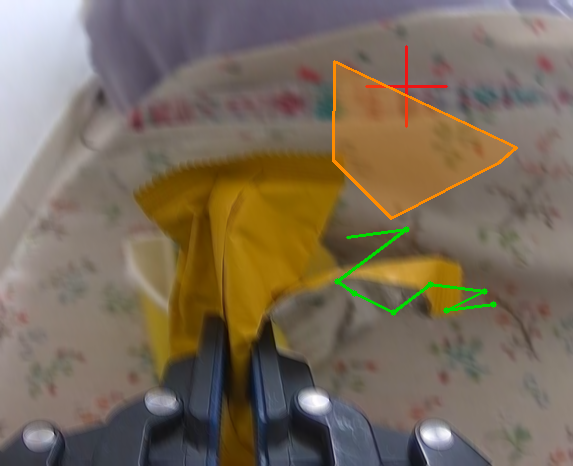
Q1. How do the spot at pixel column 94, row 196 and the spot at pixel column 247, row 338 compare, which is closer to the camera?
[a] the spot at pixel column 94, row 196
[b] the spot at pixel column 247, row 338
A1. b

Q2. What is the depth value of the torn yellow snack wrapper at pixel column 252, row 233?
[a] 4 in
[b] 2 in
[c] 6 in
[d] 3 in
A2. a

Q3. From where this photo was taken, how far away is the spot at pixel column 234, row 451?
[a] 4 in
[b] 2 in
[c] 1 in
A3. a

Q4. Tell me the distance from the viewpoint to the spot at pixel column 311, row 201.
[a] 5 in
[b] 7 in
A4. a

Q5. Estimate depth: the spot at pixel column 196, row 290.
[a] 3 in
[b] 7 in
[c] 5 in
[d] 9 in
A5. c

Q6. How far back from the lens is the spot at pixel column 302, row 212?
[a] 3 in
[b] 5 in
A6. b

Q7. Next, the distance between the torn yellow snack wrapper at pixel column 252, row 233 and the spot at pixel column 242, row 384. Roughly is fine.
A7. 2 in

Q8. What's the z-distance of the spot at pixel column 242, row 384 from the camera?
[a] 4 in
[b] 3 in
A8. a

